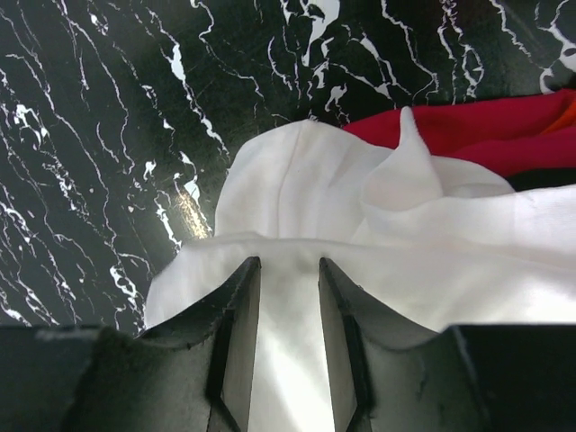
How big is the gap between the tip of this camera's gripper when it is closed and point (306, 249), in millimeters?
16

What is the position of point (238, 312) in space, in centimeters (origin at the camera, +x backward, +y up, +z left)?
(-9.2, -2.4, 1.4)

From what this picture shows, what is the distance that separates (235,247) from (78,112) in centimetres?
27.4

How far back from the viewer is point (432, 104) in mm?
254

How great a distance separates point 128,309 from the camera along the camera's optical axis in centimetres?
41.9

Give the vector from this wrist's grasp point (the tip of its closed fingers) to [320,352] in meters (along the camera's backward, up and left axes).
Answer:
(-0.020, -0.044, -0.016)

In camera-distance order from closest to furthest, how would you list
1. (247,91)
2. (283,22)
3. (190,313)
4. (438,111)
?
1. (190,313)
2. (438,111)
3. (283,22)
4. (247,91)

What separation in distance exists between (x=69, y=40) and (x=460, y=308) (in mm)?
374

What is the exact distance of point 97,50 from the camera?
1.012 feet

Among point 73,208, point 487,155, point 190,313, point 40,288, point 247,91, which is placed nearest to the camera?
point 190,313

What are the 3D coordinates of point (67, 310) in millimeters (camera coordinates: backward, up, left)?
(-451, -117, 291)

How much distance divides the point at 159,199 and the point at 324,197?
217mm

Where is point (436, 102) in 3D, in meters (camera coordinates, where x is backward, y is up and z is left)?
(-0.252, 0.085, -0.104)

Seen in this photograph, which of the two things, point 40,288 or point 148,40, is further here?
point 40,288

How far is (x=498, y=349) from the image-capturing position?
0.03 meters

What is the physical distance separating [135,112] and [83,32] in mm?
78

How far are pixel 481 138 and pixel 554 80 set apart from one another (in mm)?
61

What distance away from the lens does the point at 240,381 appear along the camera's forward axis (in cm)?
9.6

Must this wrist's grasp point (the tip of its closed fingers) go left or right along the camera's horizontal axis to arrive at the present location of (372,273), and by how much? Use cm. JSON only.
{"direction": "right", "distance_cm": 3.7}

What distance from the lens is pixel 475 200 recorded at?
156 millimetres

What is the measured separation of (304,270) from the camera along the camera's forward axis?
16.3 cm

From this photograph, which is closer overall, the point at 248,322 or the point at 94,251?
the point at 248,322

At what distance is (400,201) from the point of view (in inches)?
6.60

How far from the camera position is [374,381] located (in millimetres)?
52

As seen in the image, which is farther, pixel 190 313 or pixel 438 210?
pixel 438 210

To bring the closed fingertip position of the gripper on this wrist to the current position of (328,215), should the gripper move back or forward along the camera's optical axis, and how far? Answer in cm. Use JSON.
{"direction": "forward", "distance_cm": 3.4}

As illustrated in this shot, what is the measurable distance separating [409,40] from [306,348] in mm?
214
